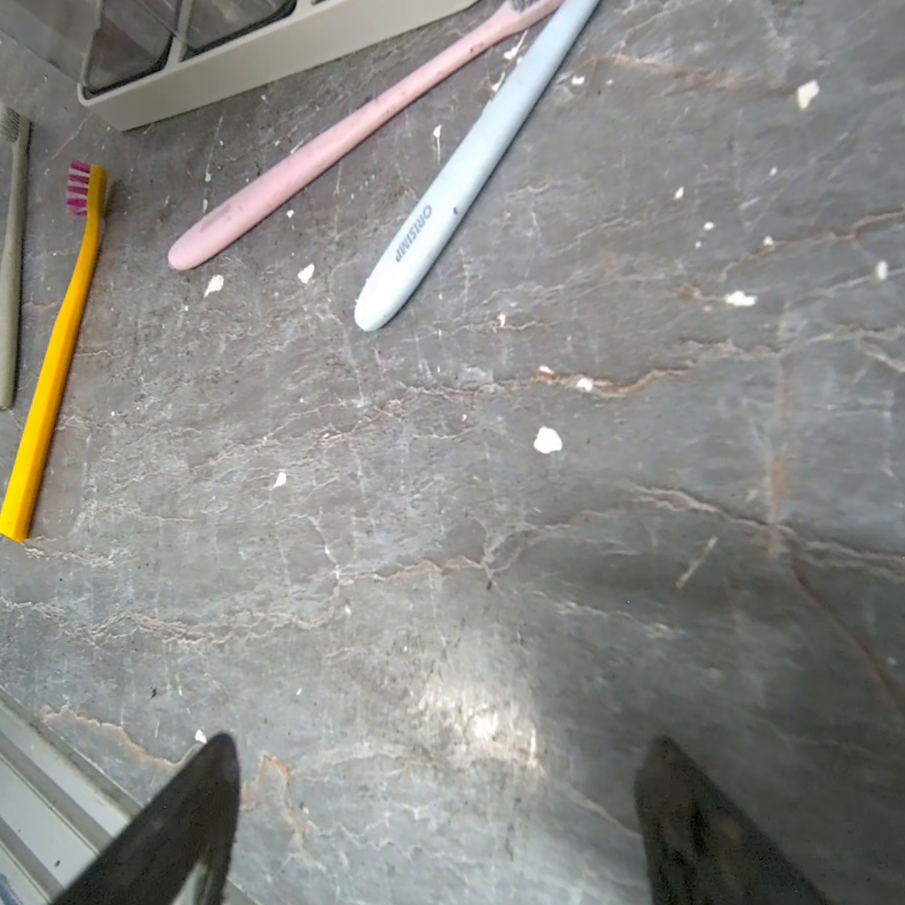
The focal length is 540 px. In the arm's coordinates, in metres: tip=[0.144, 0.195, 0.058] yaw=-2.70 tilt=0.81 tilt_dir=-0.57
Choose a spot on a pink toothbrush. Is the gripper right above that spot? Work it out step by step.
Pink toothbrush: pixel (269, 191)
Where the gripper would land: (547, 700)
Offset right in the image ~ -0.102 m
Offset up in the image ~ 0.161 m
Image right, in the arm's axes = (cos(yaw), sin(yaw)) = (cos(-2.70), sin(-2.70)) = (-0.904, -0.427)
Image up, in the arm's axes = (-sin(yaw), cos(yaw)) = (0.427, -0.904)
Move = offset right * image right + offset up * image up = -0.102 * (-0.904, -0.427) + 0.161 * (0.427, -0.904) = (0.161, -0.102) m
New position = tip + move = (0.144, 0.195) + (0.161, -0.102) = (0.305, 0.093) m
Distance to move = sqrt(0.161**2 + (-0.102)**2) = 0.191 m
Lined up (within 0.02 m)? 0.191 >= 0.02, so no
